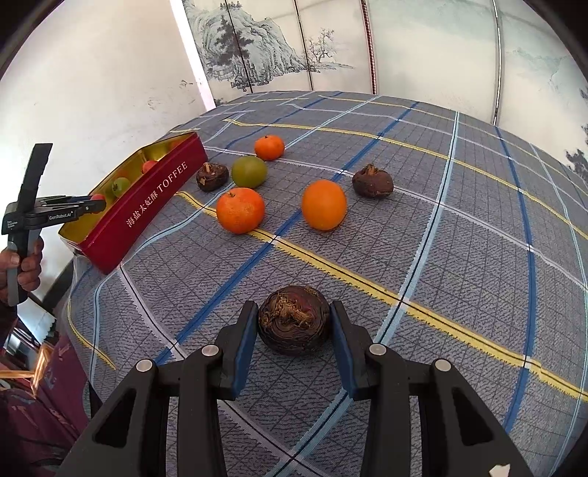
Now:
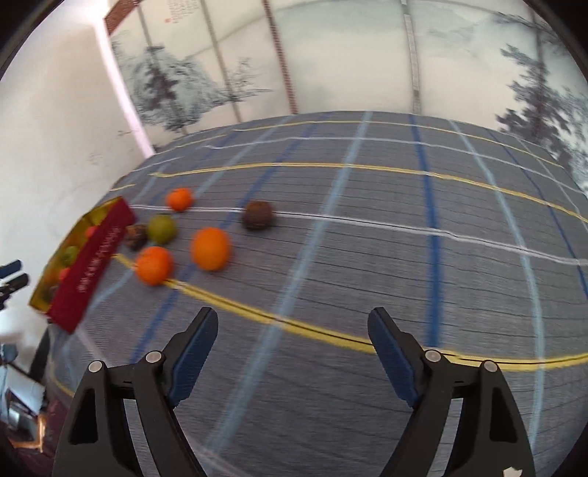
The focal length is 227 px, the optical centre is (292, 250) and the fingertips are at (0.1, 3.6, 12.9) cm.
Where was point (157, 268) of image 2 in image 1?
[249, 212]
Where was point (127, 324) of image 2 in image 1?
[192, 275]
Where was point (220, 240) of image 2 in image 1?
[340, 197]
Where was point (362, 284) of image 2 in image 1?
[480, 281]
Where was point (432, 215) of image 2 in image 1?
[527, 232]
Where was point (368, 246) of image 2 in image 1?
[482, 245]
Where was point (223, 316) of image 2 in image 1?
[336, 285]
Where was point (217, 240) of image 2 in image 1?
[336, 197]
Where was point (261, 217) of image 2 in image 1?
[384, 185]
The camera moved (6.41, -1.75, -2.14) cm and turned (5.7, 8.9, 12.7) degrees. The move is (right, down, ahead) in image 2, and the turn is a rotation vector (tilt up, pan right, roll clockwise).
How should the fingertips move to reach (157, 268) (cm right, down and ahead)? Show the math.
In image 1: (249, 212)
Lens distortion: too large to triangulate
Estimated depth ≈ 18.6 cm
Right of the camera ≈ -12.7 cm
Down from the camera ≈ 1.7 cm
Offset = (right, down, depth) - fingertips = (-12.7, 1.7, 18.6) - (0.1, 3.6, 12.9) = (-12.8, -1.9, 5.7) cm
Between the fingers? no
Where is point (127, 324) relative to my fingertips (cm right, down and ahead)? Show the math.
In image 1: (192, 275)
Lens distortion: too large to triangulate
Estimated depth ≈ 17.1 cm
Right of the camera ≈ -16.2 cm
Down from the camera ≈ 7.4 cm
Offset = (right, down, depth) - fingertips = (-16.2, 7.4, 17.1) - (0.1, 3.6, 12.9) = (-16.3, 3.8, 4.2) cm
Between the fingers? no
